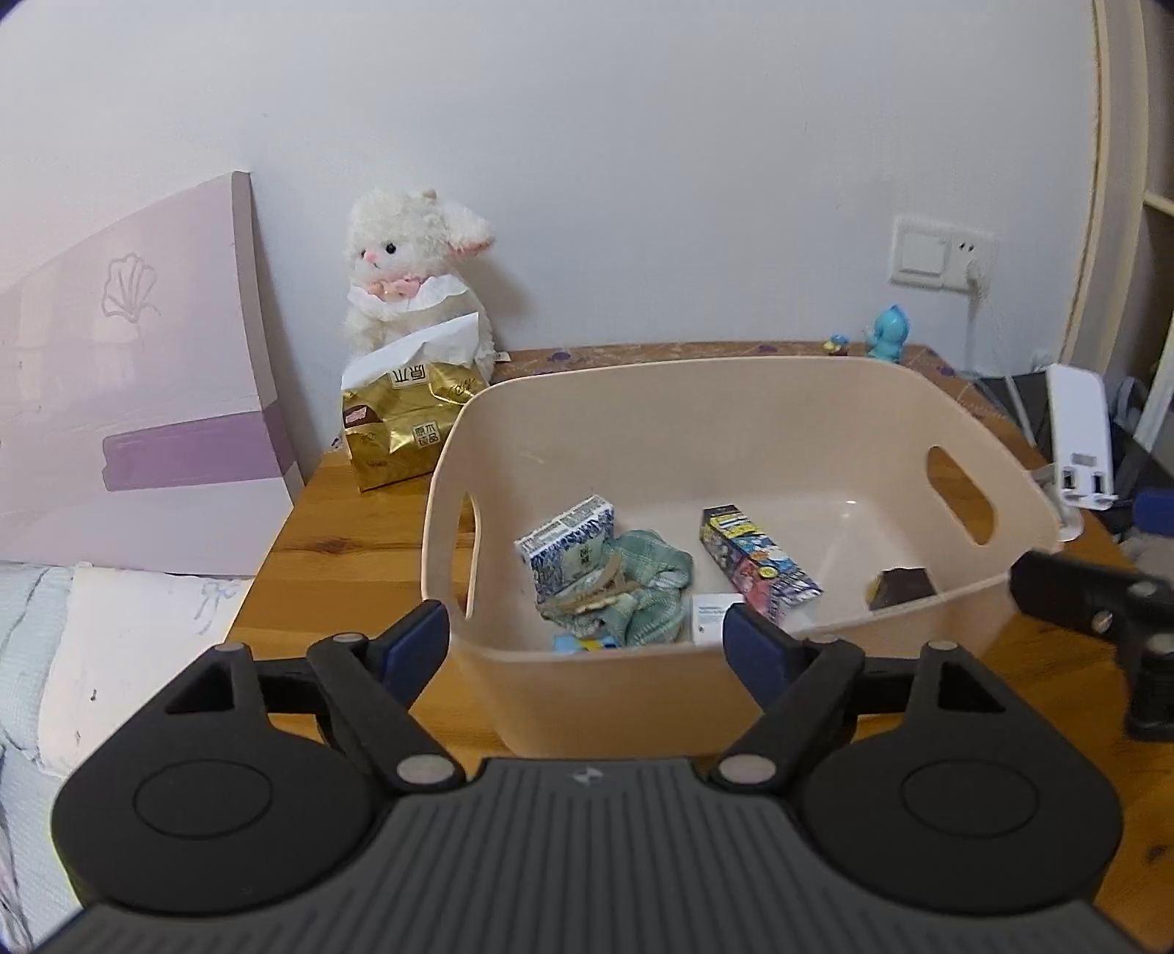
Toward the pink board seen at (x=133, y=426): does the beige plastic bin seen at (x=734, y=412) go closer to the camera or farther from the camera?
farther
Say whether the pink board seen at (x=133, y=426) appears up or down from the green cloth seen at (x=646, y=588) in the image.
up
Could you work out how the gold tissue pack seen at (x=408, y=426) must move to reach the colourful long box seen at (x=760, y=566), in terms of the camera's left/right, up/down and forward/back? I need it in cm. Positive means right and up and forward.
(23.6, -8.9, -13.4)
From the beige plastic bin seen at (x=734, y=412), is the colourful long box seen at (x=760, y=566) down or up in the frame?
down
The beige plastic bin seen at (x=734, y=412) is the goal: which vertical direction on screen gets the dark brown box seen at (x=901, y=588) there?
up
Going from the white plush lamb seen at (x=412, y=287) to the dark brown box seen at (x=901, y=588), what are the camera-frame left/right, up/down and forward/back distances? I need it in cm. Positive means right and up and forward.
(34.4, -24.2, -20.2)
